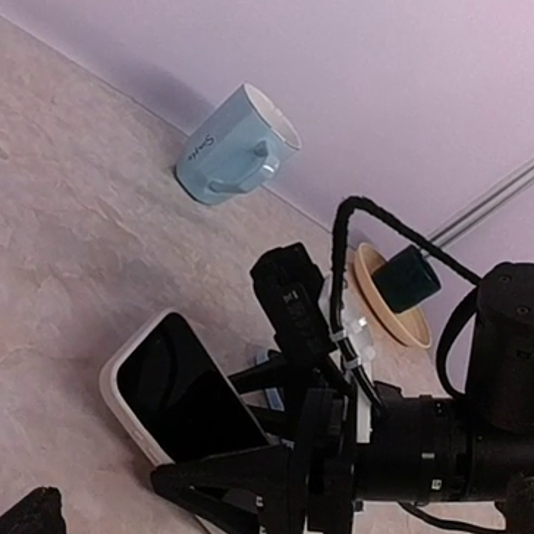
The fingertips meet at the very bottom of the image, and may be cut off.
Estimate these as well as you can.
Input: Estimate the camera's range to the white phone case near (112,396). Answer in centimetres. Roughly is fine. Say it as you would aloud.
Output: twenty-three centimetres
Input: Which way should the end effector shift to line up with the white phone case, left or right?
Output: left
